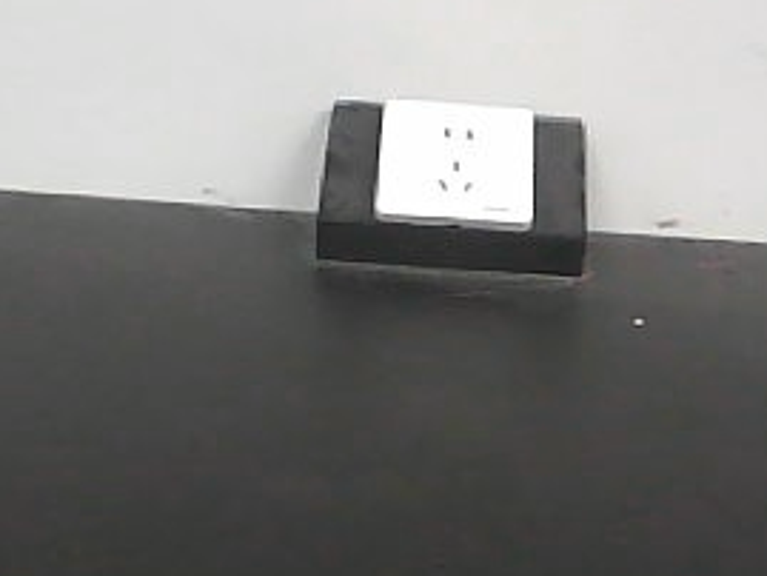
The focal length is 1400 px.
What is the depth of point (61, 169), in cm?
83.5
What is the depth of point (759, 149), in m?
0.844
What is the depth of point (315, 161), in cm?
83.9
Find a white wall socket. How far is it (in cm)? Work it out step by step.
Pixel: (457, 163)
Opposite edges: (381, 158), (534, 171)
Span in the image = √((534 − 381)² + (171 − 158)²) = 154 px
Real span ≈ 8.6 cm
Depth = focal length × real span / span in the image = 1400 × 8.6 / 154 = 78.2 cm
